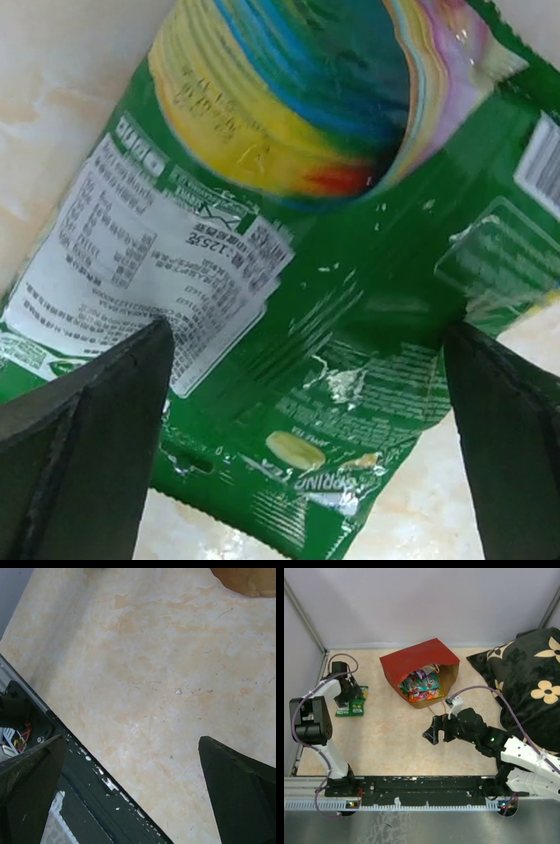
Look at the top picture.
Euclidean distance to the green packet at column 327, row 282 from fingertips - 0.02 metres
